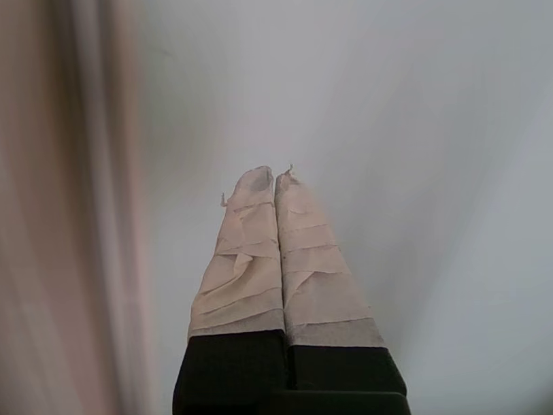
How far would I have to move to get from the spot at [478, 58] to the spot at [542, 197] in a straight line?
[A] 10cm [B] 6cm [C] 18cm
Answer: [C]
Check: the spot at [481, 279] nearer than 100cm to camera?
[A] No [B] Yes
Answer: [B]
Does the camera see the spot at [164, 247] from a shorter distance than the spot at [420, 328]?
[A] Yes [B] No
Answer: [A]
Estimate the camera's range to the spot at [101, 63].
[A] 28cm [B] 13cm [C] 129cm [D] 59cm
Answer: [A]
